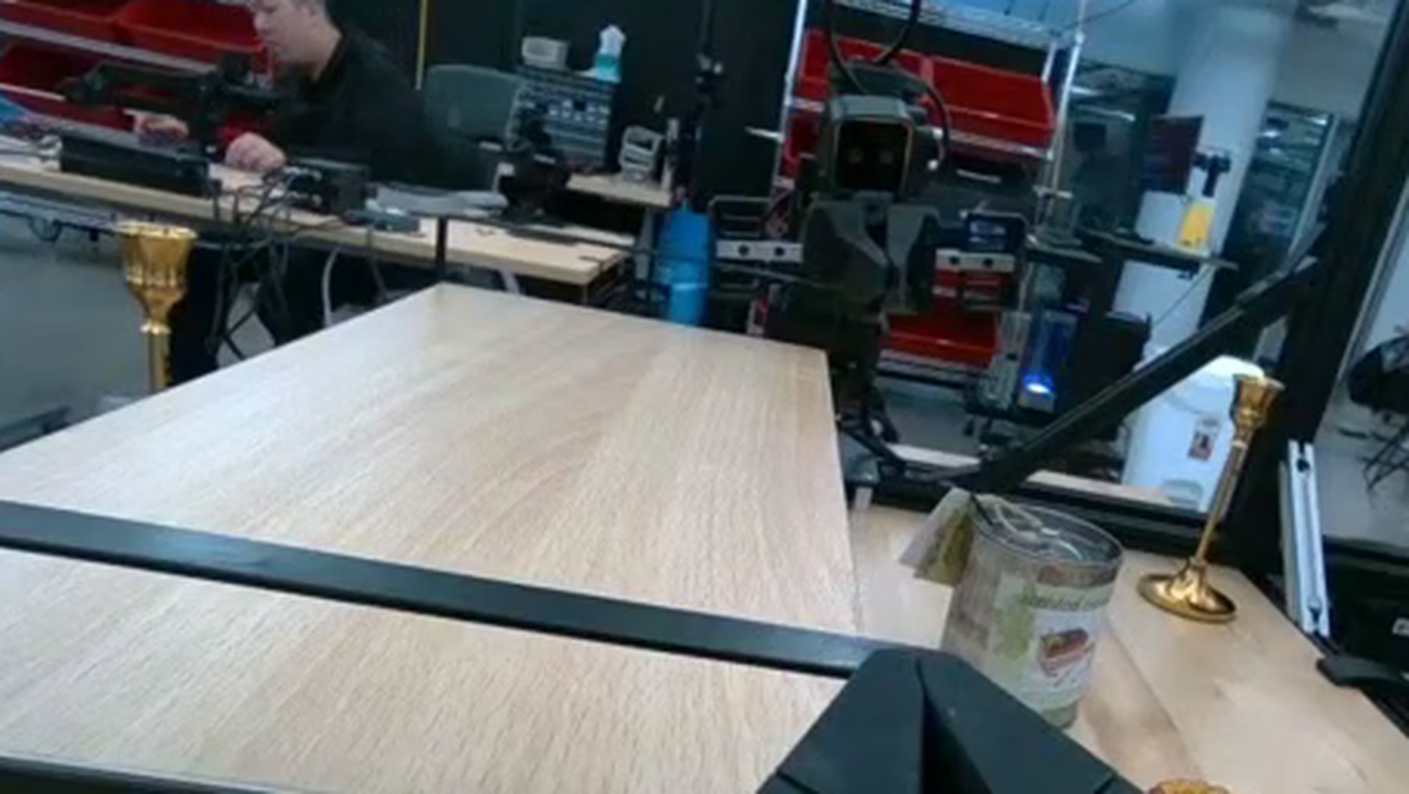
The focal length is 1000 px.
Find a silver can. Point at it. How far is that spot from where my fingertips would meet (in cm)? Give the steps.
Where the fingertips would meet: pixel (919, 707), depth ~ 11.0 cm
Silver can: pixel (1036, 588), depth ~ 47.0 cm
Ahead = object depth - fingertip depth = 47.0 - 11.0 = 36.0 cm
Right of the fingertips ~ 8.8 cm
Down from the fingertips ~ 0.7 cm
Straight-line distance = sqrt(ahead**2 + right**2 + down**2) = sqrt(36.0**2 + 8.8**2 + 0.7**2) = 37.1 cm
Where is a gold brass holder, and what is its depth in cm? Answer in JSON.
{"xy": [1178, 588], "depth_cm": 70.9}
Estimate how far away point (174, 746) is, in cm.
14.4
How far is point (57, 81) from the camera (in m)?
2.63
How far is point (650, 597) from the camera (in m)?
0.21
